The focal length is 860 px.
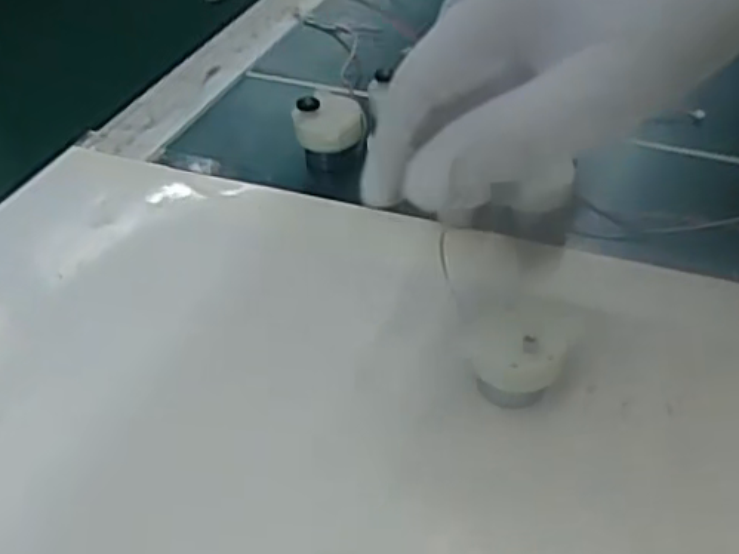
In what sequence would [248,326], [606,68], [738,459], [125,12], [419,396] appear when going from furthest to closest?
1. [125,12]
2. [248,326]
3. [419,396]
4. [738,459]
5. [606,68]

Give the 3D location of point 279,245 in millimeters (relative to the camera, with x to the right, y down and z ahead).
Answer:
(-38, -13, 371)

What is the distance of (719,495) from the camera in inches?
10.21

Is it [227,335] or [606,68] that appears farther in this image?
[227,335]

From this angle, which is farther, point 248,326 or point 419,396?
point 248,326

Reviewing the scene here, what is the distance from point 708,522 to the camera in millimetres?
252

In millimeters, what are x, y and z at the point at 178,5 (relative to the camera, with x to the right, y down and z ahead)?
(-235, -334, 1106)

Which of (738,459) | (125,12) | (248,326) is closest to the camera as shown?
(738,459)

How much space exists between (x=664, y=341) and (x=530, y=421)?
0.07 meters

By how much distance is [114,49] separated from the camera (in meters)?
1.07

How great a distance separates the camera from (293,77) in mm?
491

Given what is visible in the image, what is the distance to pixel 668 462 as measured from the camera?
0.27m

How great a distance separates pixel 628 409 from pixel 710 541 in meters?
0.06

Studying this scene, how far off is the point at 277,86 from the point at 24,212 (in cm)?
15.9

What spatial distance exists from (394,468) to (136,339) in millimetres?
115

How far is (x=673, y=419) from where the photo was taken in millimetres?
286

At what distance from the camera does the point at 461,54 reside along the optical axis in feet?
0.85

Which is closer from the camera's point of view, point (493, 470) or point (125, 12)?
point (493, 470)

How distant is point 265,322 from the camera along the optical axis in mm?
335

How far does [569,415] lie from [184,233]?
0.19 meters

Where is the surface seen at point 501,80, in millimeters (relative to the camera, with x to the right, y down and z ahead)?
(40, -58, 259)

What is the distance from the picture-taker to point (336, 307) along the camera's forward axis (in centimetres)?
33.7

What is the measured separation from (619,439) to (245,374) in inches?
5.32
